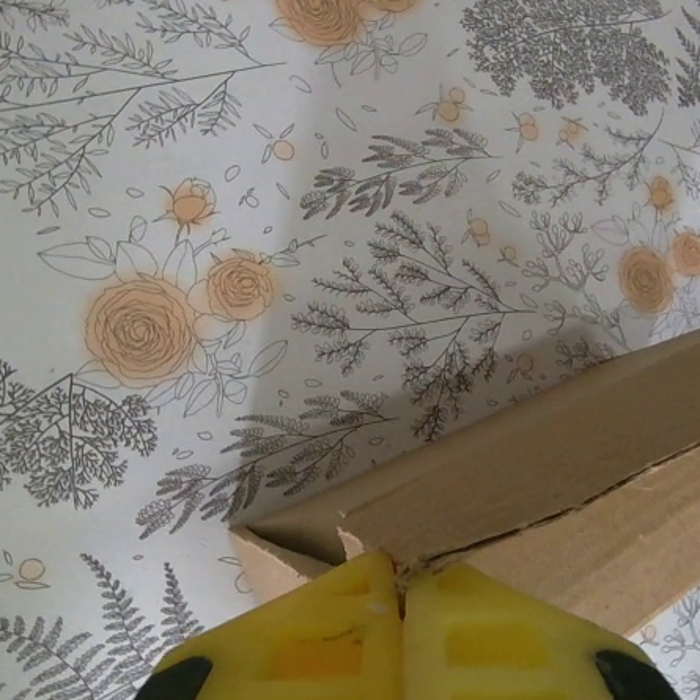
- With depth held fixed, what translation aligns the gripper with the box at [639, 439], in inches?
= right: 2.0, up: 0.0
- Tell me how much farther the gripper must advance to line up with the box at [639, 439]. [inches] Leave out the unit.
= 1.6
